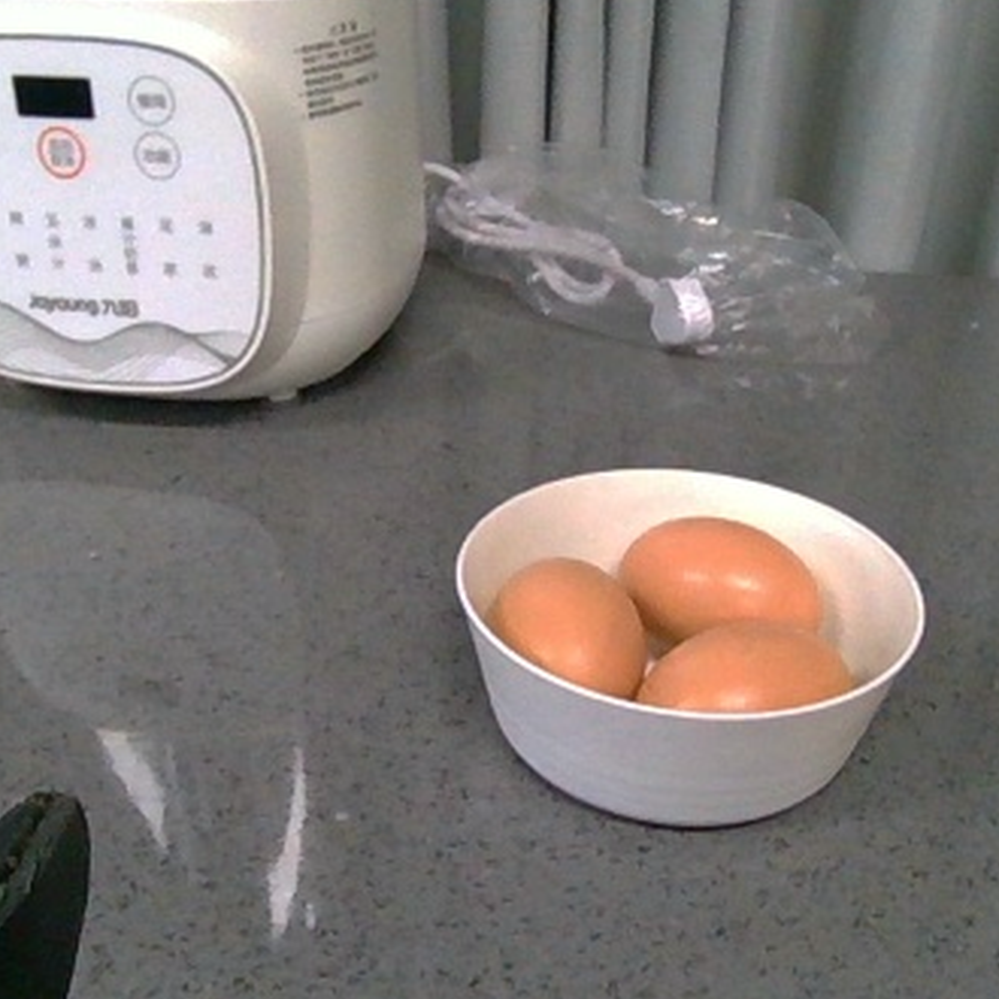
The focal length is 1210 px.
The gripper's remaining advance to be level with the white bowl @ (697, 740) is 138 mm.
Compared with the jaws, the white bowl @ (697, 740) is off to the right.
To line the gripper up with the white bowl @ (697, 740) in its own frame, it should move 45 mm right and 101 mm down.
